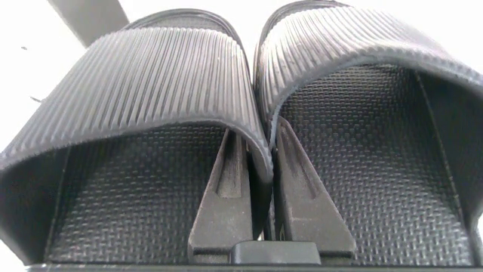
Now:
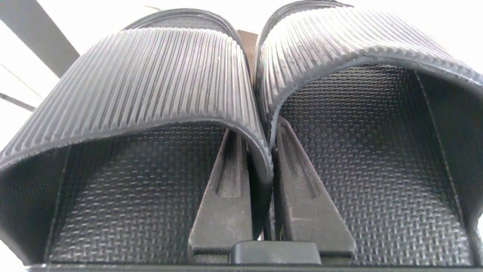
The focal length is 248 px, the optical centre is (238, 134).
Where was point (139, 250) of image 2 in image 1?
moved
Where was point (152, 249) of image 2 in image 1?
moved
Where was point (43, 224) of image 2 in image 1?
on the gripper
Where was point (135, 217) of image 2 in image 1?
moved
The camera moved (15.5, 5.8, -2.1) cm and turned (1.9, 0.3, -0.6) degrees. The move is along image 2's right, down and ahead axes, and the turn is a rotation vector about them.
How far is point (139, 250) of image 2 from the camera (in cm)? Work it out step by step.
In image 1: it moved, so can't triangulate
Estimated depth ≈ 11.0 cm
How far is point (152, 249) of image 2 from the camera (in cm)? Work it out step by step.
In image 1: it moved, so can't triangulate
Estimated depth ≈ 11.0 cm
